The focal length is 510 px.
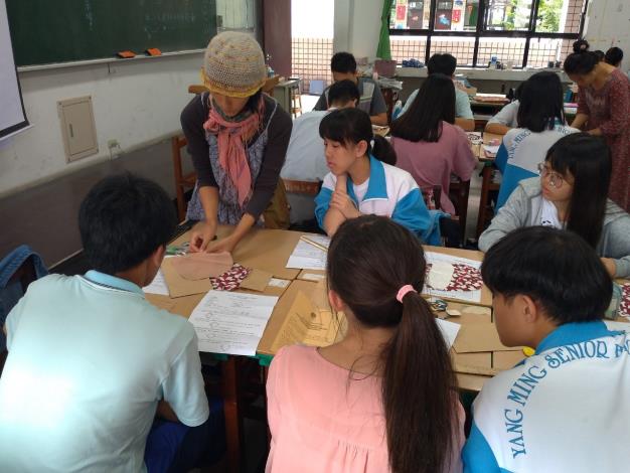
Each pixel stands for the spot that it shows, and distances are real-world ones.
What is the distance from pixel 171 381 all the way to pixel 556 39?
7577 millimetres

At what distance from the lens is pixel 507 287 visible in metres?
1.06

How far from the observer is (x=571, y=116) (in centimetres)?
442

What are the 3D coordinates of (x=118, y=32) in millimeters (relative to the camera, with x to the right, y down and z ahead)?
(-1472, -1525, 3783)

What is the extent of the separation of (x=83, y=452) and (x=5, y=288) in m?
0.58

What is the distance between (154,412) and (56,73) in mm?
2910

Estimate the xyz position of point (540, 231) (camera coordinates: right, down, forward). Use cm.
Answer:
(47, -1, 106)

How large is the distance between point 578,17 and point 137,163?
6.15 metres

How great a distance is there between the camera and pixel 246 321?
4.64 feet

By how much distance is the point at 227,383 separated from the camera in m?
1.46

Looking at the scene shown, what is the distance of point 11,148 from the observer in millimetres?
3012

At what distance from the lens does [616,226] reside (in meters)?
1.69

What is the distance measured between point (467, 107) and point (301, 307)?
10.5ft

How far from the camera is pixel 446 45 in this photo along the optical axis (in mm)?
7375

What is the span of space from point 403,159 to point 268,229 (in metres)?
1.13

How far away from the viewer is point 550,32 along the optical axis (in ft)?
22.7

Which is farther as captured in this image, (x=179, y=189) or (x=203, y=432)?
(x=179, y=189)

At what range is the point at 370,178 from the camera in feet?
6.45

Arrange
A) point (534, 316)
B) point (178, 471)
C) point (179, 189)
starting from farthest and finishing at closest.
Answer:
point (179, 189)
point (178, 471)
point (534, 316)

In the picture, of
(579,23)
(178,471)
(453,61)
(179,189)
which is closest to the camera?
(178,471)

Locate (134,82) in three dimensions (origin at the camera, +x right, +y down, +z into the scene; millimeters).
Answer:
(-1466, -1253, 4102)

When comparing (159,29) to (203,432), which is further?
(159,29)

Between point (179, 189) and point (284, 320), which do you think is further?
point (179, 189)
